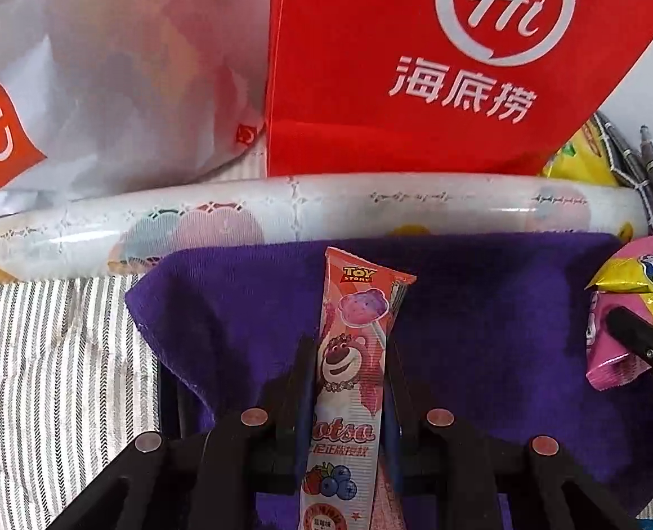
What's the z-distance of the surface at column 187, row 133 from the camera? No need to be exact. Reply in plain English. Answer: I'd say 17cm.
how far is it the surface at column 499, row 169 to the surface at column 187, row 133
No need to be exact. Reply in plain English. Answer: Around 21cm.
Given the surface at column 499, row 169 and the surface at column 518, row 31, return the one farther from the camera. Reply in plain English. Answer: I think the surface at column 499, row 169.
